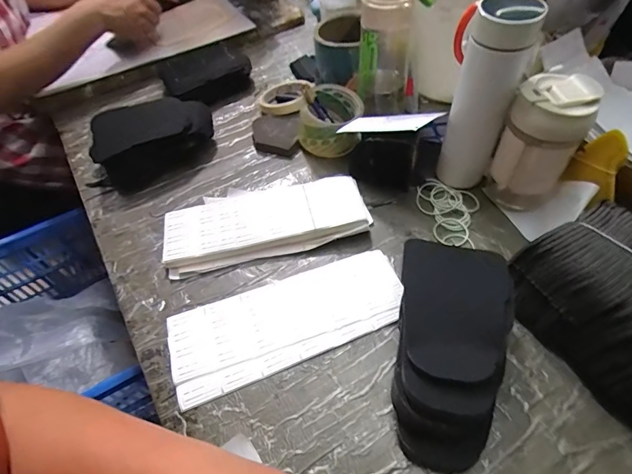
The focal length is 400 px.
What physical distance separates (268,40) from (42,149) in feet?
1.608

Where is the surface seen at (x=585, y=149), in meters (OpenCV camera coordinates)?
(0.312, -0.102, 0.461)

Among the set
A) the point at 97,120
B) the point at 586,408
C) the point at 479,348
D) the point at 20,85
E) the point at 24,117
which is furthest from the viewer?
the point at 24,117

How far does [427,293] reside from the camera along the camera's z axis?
37.2 cm

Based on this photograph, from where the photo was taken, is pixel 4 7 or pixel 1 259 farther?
pixel 1 259

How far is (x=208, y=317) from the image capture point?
45.1 cm

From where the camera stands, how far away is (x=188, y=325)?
445 mm

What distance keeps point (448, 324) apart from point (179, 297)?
305 millimetres

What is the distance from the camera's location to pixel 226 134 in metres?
0.658

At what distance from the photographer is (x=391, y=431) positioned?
1.226 feet

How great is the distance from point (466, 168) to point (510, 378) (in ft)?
0.868

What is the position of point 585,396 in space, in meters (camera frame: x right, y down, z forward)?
(0.258, 0.153, 0.382)

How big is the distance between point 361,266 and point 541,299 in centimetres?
19.1

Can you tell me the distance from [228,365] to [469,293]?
9.90 inches

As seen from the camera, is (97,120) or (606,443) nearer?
(606,443)

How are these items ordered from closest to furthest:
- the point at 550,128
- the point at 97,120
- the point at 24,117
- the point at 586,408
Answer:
the point at 586,408
the point at 550,128
the point at 97,120
the point at 24,117

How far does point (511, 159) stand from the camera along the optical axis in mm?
463

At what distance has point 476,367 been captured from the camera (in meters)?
0.328

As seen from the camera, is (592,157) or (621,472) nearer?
(621,472)

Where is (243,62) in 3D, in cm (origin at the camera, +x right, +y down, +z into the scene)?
(-12.9, -31.0, 70.8)

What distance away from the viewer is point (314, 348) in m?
0.425

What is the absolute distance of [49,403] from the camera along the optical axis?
0.310 m
